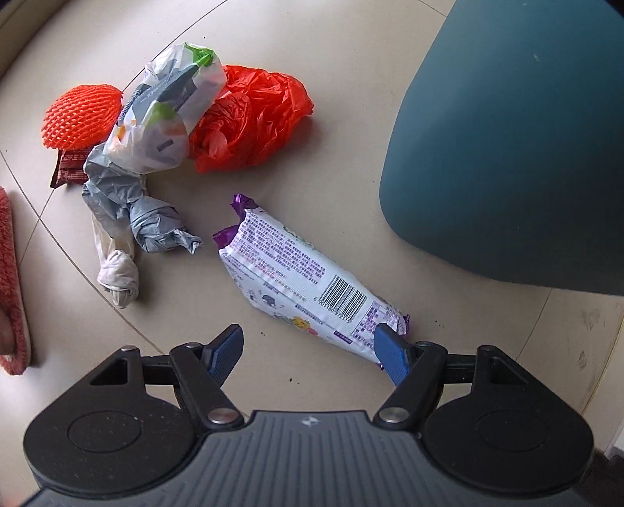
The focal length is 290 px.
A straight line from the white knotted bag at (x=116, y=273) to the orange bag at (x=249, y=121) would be 0.174m long.
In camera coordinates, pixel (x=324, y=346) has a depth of 0.268m.
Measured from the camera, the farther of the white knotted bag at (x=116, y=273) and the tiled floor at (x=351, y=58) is the tiled floor.
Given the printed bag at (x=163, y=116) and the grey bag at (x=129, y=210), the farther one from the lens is the grey bag.
